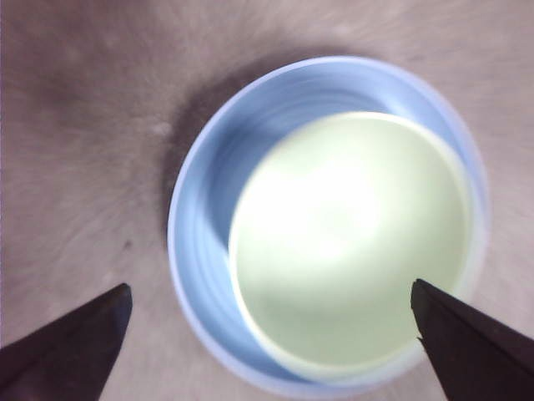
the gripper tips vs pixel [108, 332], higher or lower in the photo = higher
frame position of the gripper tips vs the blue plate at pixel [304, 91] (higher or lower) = lower
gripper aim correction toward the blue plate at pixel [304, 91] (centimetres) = right 1.8 / up 5.3
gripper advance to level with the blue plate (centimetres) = 13.2
